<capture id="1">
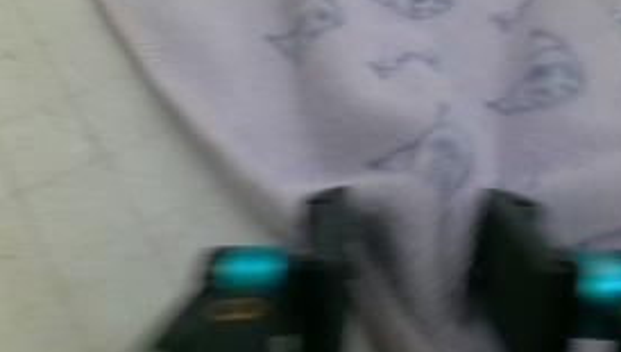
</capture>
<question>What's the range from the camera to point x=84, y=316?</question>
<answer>4.2 in</answer>
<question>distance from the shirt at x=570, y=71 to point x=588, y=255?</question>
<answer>3.4 in</answer>
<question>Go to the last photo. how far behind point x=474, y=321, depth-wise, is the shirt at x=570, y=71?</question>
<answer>1.9 in</answer>
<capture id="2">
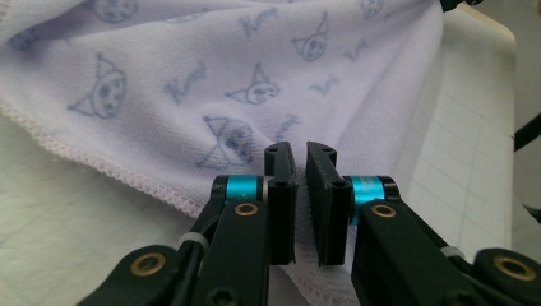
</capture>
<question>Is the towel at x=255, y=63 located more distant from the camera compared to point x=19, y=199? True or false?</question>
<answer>true</answer>
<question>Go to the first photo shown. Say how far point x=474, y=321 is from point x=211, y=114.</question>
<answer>2.9 in</answer>
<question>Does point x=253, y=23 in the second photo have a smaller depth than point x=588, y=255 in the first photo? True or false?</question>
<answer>false</answer>
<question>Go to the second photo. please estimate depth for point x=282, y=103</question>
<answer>5.6 in</answer>
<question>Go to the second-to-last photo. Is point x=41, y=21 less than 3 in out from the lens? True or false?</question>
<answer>false</answer>
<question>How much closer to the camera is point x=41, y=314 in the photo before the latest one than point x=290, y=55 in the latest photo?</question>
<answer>2.1 in</answer>
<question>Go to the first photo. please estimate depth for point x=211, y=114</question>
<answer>4.7 in</answer>
